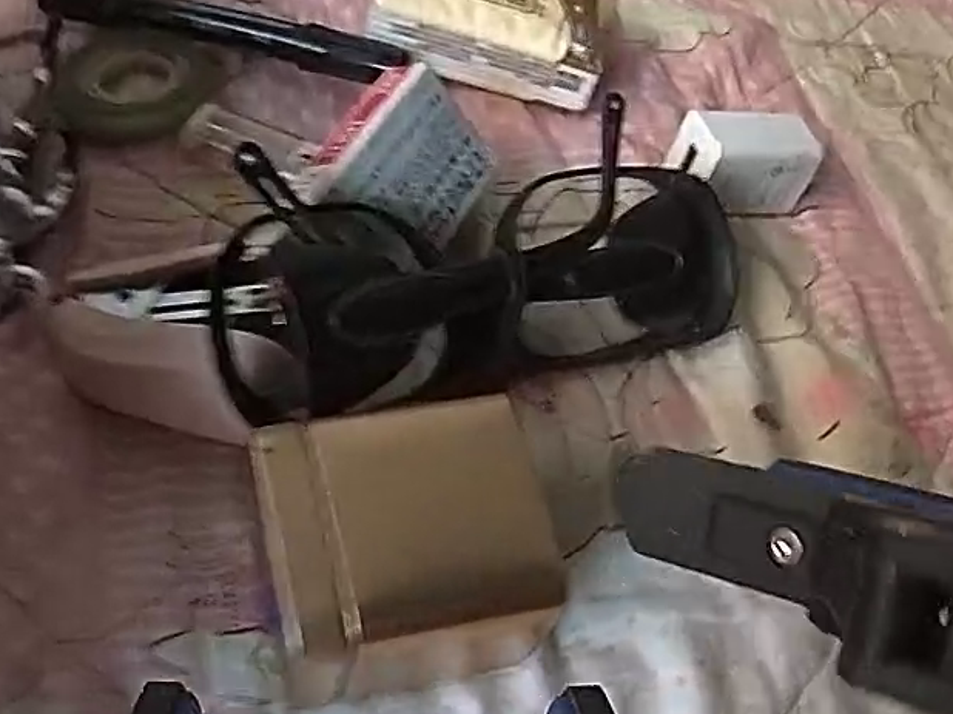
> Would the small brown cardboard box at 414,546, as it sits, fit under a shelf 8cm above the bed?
yes
